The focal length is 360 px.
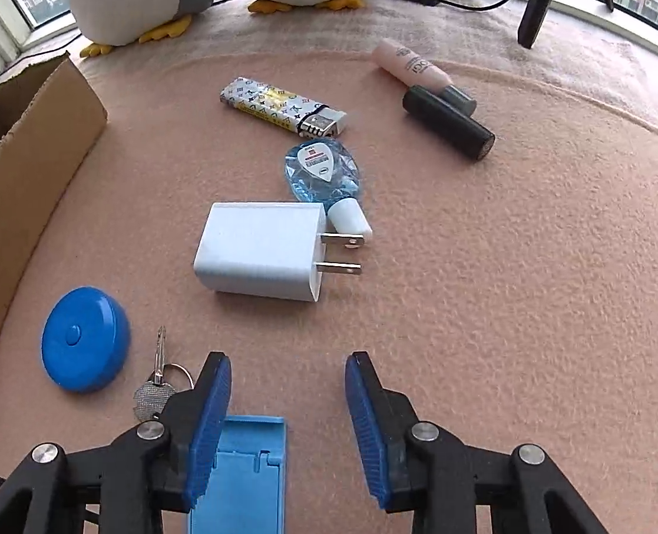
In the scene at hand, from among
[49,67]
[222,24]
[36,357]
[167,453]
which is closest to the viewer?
[167,453]

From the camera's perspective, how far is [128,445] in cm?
6.5

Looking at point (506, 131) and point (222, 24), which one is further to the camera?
point (222, 24)

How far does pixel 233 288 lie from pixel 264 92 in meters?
0.12

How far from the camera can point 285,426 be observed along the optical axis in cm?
12.1

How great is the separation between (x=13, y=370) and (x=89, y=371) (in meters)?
0.07

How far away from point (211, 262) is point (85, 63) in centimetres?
35.5

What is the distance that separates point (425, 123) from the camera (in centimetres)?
18.1

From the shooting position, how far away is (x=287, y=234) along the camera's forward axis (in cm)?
13.1

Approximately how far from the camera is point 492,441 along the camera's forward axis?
0.11 meters

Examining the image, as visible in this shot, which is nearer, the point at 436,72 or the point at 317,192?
the point at 317,192

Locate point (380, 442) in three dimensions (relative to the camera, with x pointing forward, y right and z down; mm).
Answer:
(77, 13, 40)

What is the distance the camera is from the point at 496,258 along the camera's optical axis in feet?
0.47

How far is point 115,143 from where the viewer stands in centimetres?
20.3

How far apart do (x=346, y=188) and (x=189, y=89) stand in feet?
0.50

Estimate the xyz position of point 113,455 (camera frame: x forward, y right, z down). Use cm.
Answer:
(6.1, -4.6, 4.2)

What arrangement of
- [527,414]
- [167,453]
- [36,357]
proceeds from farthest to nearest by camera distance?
[36,357]
[527,414]
[167,453]

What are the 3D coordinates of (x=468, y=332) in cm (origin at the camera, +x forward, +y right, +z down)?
(13.2, 5.4, 2.5)

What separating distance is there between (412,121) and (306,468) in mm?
173

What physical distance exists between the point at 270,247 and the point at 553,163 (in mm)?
155

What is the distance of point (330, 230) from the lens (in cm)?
14.6

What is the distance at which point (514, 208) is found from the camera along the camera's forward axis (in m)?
0.15

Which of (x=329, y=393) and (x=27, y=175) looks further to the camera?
(x=27, y=175)
